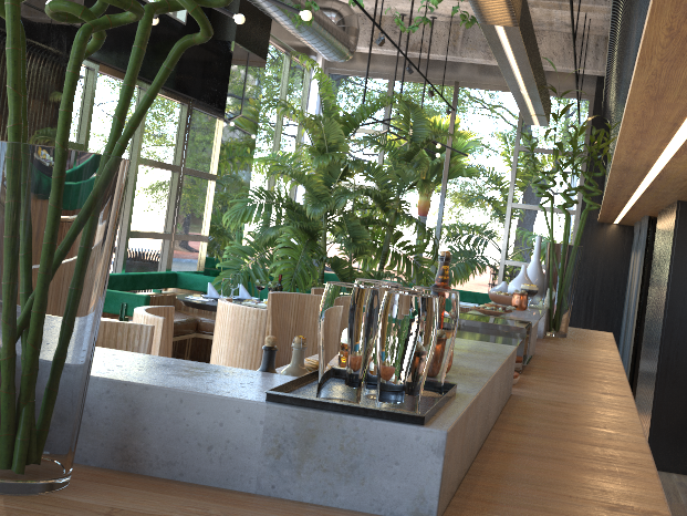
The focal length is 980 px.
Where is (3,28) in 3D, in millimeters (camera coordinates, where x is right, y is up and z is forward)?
(-2172, 1480, 6521)

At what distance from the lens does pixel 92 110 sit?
8.48 metres

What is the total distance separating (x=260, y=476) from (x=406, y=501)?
25cm

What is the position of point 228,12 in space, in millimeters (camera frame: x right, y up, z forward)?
(-669, 1432, 5780)

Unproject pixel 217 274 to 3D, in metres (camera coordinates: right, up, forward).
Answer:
(-1.33, -0.17, 10.69)

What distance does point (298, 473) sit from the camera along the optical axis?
1.65 metres

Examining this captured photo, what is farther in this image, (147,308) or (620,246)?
(620,246)

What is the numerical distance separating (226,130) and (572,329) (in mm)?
5325

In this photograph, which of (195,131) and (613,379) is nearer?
(613,379)

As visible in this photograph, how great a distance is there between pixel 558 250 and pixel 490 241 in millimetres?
8529

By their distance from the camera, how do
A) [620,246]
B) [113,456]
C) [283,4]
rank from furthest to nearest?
[620,246]
[283,4]
[113,456]

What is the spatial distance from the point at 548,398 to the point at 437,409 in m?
1.43

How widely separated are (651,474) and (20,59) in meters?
1.53

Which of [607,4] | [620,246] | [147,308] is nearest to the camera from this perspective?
[147,308]

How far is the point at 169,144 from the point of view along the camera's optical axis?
10153 mm

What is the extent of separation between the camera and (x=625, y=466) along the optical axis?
218 centimetres

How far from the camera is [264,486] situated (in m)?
1.67

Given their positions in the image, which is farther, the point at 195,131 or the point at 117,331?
the point at 195,131

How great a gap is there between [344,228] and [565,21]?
4.15m

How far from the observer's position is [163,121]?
993cm

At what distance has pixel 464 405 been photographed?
1.86 metres

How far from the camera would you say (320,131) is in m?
10.5

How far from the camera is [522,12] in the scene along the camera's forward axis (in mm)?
3580
